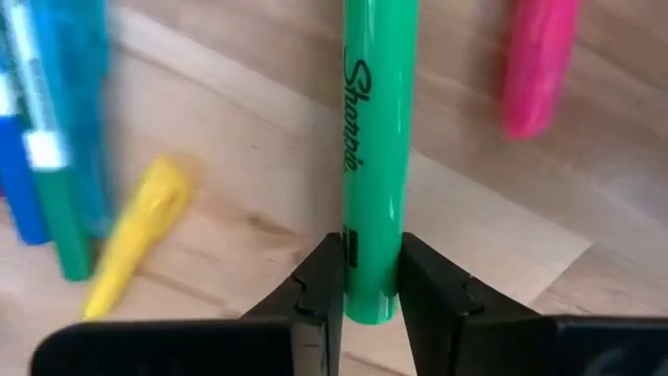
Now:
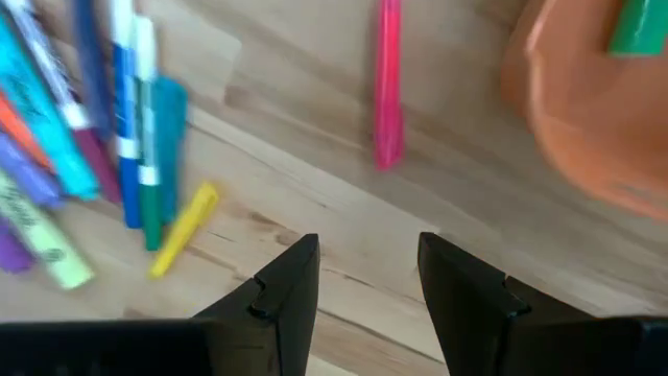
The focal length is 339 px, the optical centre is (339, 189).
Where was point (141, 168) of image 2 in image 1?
[29, 139]
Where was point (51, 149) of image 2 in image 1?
out of view
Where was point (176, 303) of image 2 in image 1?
hidden
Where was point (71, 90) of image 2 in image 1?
out of view
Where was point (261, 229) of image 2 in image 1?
[268, 242]
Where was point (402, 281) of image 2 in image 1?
hidden
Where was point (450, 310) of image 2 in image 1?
on the gripper
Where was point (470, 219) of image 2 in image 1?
[652, 225]
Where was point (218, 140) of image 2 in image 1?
[179, 78]
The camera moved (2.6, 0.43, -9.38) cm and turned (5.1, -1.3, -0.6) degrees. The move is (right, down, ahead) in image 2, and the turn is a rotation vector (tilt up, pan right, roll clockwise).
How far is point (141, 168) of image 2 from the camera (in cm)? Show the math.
Same point in image 1: (29, 139)
Lens distortion: small
Corrected for the turn = (29, 139) rotated by (-5.1, 1.3, 0.6) degrees = (46, 167)
Parallax in x = 46 - 141 = -95 px
Pixels from centre = 46 - 339 = -293 px
Depth = (focal length * move right - pixels from centre * move ahead) / parallax = (339 * 2.6 - (-293) * (-9.38)) / (-95) = (881.4 - 2748.34) / (-95) = -1866.94 / (-95) = 19.7 cm
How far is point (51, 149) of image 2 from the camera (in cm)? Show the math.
Same point in image 1: out of view, so can't triangulate
Depth by eye: about 19.1 cm
